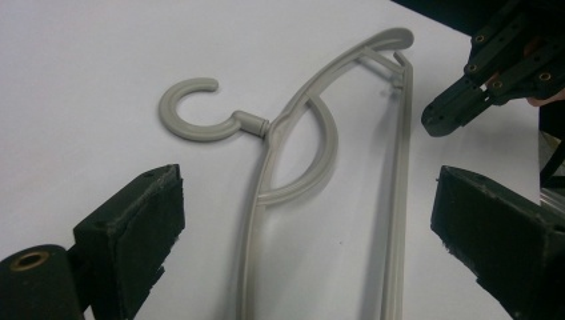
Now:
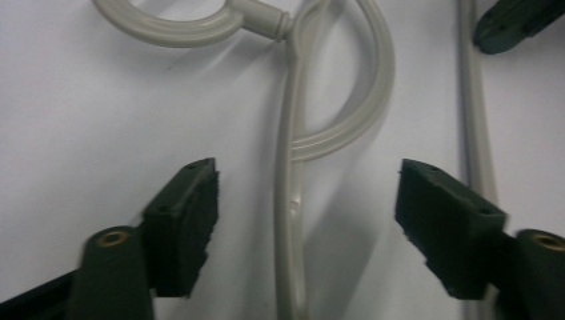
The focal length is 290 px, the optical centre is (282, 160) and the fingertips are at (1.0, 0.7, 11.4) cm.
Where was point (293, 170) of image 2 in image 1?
[256, 210]
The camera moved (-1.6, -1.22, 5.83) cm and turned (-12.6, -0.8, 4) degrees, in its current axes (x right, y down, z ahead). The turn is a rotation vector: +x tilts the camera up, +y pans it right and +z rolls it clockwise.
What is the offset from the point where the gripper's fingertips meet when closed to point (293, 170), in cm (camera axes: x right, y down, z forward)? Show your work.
Same point in image 1: (256, 210)
Lens distortion: small
With the camera's turn undone = (256, 210) rotated by (12.6, 0.8, -4) degrees = (262, 147)
Shift in x = 262 − 293 = -31 px
Pixels from centre = 262 − 282 = -20 px
Depth = (focal length × move right − pixels from centre × move ahead) ÷ shift = (290 × (-1.6) − (-20) × 5.83) ÷ (-31) = (-464 − (-116.6)) ÷ (-31) = -347.4 ÷ (-31) = 11.2 cm
Right of the camera = (x − centre x) × depth ÷ focal length = (293 − 282) × 11.2 ÷ 290 = 0.4 cm
Down from the camera = (y − centre y) × depth ÷ focal length = (170 − 160) × 11.2 ÷ 290 = 0.4 cm
From the fingertips = (right, down, depth) − fingertips = (0.4, 0.4, 11.2) − (1.0, 0.7, 11.4) = (-0.6, -0.3, -0.2) cm
Between the fingers? yes
